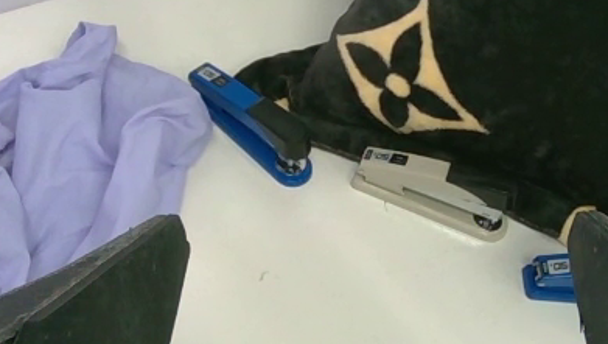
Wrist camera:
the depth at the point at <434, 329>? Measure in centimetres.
About 56.4 cm

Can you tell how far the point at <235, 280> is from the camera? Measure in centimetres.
About 57.2 cm

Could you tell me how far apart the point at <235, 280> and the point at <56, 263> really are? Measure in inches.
About 5.4 in

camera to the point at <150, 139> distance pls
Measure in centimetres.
About 57.4 cm

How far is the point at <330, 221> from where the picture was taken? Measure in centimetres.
About 61.6 cm

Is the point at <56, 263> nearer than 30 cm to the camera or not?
No

